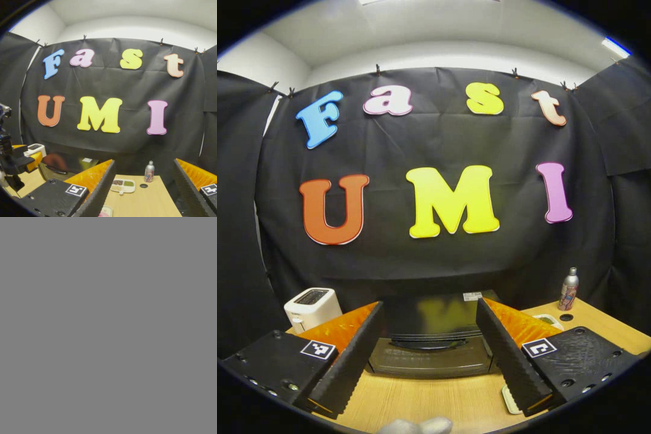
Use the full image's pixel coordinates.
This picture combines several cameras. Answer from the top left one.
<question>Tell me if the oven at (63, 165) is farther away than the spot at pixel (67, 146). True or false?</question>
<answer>False.</answer>
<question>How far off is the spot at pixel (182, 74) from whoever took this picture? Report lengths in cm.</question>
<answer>80.3 centimeters.</answer>
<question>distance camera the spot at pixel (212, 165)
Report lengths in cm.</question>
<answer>44.1 centimeters.</answer>
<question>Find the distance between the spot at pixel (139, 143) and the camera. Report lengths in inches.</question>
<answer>31.3 inches.</answer>
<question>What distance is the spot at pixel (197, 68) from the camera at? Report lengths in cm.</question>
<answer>76.7 centimeters.</answer>
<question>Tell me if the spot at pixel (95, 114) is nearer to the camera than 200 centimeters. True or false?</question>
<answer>True.</answer>
